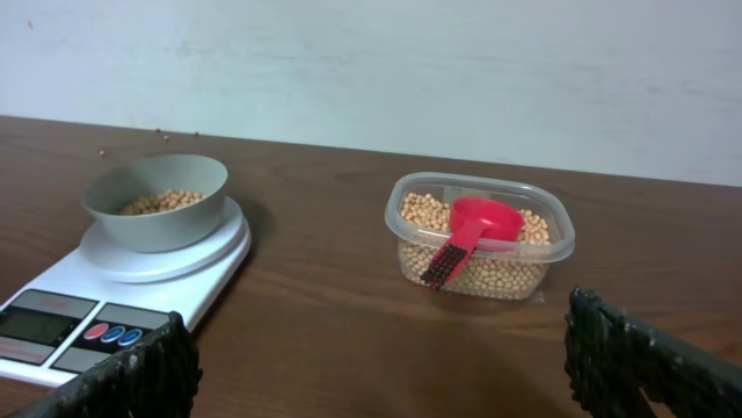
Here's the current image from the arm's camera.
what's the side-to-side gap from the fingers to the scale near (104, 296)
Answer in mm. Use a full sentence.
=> To line the gripper up with the scale, it needs to move 213 mm to the left.
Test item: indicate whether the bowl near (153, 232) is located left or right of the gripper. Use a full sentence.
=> The lateral correction needed for the bowl near (153, 232) is to the left.
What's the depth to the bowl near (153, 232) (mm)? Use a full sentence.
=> Relative to the camera, the bowl near (153, 232) sits at a depth of 301 mm.
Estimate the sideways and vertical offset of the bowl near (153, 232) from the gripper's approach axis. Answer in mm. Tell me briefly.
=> Shift 173 mm to the left and 73 mm down.
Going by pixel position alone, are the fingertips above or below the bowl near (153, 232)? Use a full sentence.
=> The fingertips appear below the bowl near (153, 232) in the picture.
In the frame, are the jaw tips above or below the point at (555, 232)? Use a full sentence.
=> In the frame, the jaw tips are below the point at (555, 232).
